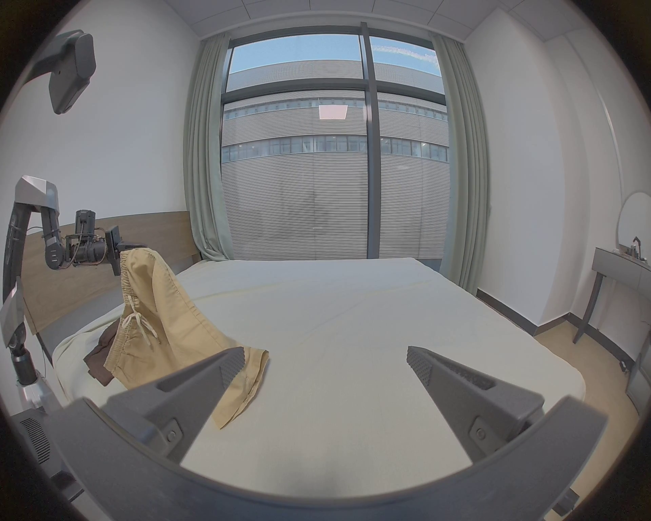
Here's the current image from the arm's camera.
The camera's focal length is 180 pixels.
Checking: how far is point (286, 328) from my camera right now? Roughly is fine.

59 centimeters

Check whether point (322, 182) lies at a greater depth than point (272, 331).

yes

Tell me the distance from the viewpoint to point (467, 196). Roughly is fine.

118 centimeters

